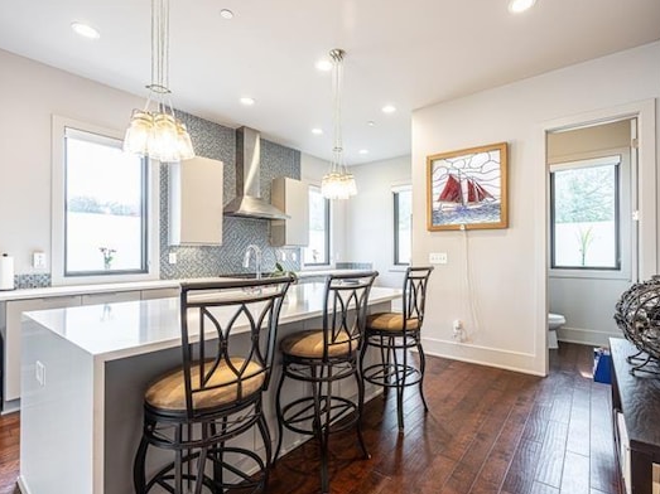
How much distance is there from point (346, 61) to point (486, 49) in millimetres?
1169

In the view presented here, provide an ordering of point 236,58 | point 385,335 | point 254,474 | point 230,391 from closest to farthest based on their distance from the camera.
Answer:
1. point 230,391
2. point 254,474
3. point 385,335
4. point 236,58

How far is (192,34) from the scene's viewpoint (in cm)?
267

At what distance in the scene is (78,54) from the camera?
9.98ft

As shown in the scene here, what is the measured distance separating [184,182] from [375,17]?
8.60 ft

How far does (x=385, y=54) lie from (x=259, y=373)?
270 centimetres

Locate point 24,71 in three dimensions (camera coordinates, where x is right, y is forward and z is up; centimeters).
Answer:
(-260, 312, 151)

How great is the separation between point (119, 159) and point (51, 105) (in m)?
0.69

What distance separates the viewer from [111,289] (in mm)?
3167

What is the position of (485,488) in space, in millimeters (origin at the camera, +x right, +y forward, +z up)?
(777, 1666, -1203)

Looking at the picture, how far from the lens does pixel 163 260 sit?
4.03m

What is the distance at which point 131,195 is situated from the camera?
12.8 ft

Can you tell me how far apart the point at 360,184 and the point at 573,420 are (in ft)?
16.1

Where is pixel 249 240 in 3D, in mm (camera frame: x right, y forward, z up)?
(-1130, 4978, 100)

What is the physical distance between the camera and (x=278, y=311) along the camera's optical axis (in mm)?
1443

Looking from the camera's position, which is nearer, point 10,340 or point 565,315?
point 10,340

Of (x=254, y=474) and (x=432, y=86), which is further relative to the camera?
(x=432, y=86)

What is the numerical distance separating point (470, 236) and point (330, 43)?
2.28 metres

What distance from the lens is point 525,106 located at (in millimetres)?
3190

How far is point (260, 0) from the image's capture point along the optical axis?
229 cm

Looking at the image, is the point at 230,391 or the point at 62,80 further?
the point at 62,80

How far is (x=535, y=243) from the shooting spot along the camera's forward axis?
3.12 metres

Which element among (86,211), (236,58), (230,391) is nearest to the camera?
(230,391)
